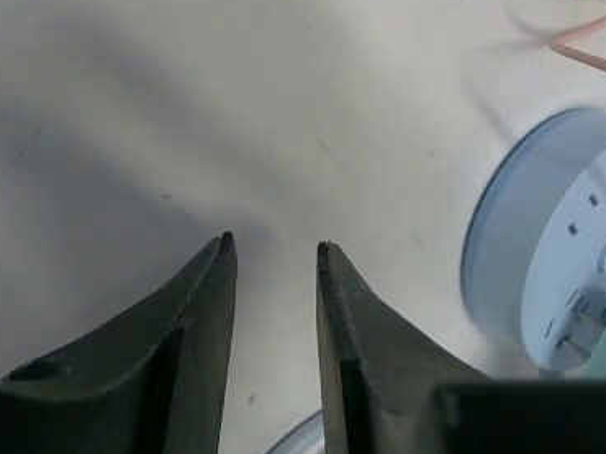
The arm's lateral step to align the jaws with the hub near <549, 223> is 8.9 centimeters to the right.
The hub near <549, 223> lies at roughly 21.6 centimeters from the camera.
